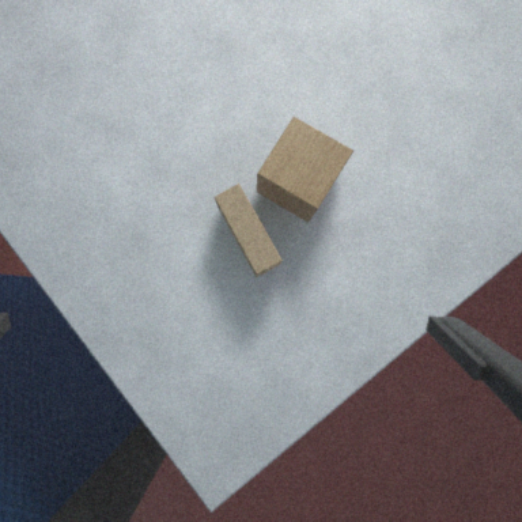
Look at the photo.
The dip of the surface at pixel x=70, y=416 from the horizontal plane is 90°.
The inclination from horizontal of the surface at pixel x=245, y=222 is 0°.
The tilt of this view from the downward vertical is 6°.
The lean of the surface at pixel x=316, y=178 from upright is 90°.
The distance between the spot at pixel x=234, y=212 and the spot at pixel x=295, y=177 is 5.9 cm.
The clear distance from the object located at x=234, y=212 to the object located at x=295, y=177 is 1.6 cm.
